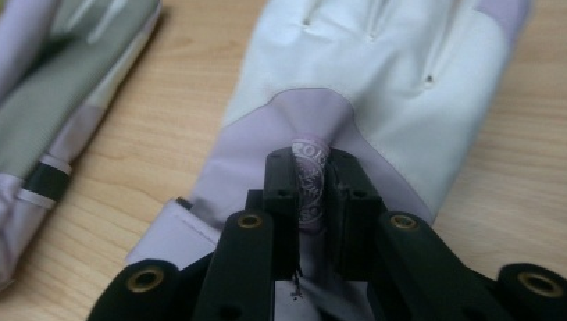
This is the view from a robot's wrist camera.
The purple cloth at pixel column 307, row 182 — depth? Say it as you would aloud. nine centimetres
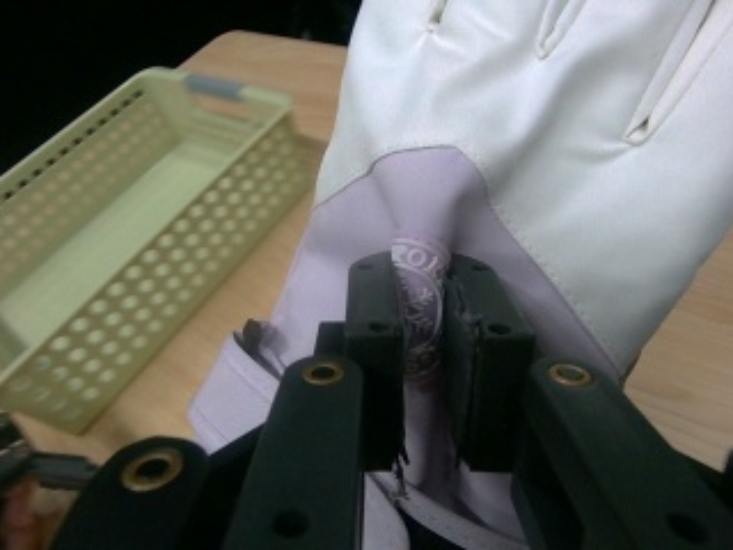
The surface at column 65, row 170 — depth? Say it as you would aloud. forty-five centimetres
